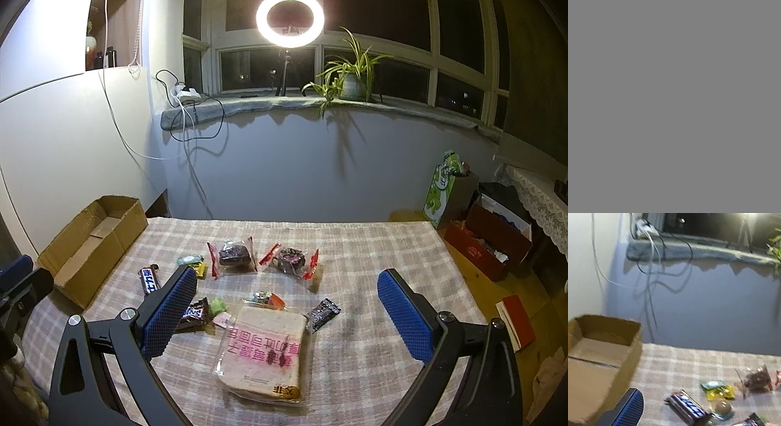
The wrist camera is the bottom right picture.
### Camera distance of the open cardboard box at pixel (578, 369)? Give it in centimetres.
~35.5 cm

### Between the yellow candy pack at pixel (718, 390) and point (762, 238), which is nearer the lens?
The yellow candy pack at pixel (718, 390)

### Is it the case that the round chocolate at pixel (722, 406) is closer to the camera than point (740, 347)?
Yes

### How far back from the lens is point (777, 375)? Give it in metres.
~0.364 m

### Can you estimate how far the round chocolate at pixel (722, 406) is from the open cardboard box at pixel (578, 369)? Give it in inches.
~11.0 in

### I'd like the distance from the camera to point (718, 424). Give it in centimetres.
~27.3 cm

